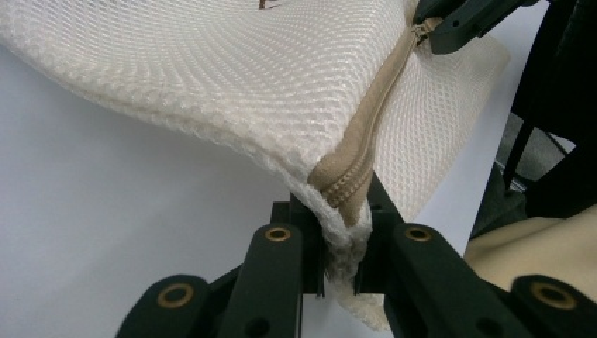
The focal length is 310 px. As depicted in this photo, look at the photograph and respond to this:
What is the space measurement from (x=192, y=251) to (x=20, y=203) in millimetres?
59

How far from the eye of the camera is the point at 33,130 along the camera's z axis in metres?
0.12

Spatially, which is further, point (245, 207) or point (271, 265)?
point (245, 207)

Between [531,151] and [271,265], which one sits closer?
[271,265]

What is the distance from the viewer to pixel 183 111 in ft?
0.27

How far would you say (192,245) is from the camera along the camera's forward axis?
0.11 m

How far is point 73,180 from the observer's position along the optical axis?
11.1 cm

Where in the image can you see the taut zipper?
(380, 106)

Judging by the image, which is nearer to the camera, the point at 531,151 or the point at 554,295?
the point at 554,295

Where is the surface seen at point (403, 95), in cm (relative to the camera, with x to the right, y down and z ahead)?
(5.5, -3.9, 16.1)

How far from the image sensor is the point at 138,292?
0.10 meters

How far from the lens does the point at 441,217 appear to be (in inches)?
6.08

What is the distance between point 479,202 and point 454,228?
30mm

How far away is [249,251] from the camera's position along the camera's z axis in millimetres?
64

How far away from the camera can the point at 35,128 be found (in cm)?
11.6

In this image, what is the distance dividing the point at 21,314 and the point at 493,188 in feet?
1.05

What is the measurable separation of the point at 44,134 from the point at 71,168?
18 millimetres

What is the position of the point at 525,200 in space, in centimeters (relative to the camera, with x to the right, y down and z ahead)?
(22.6, 3.1, 30.2)
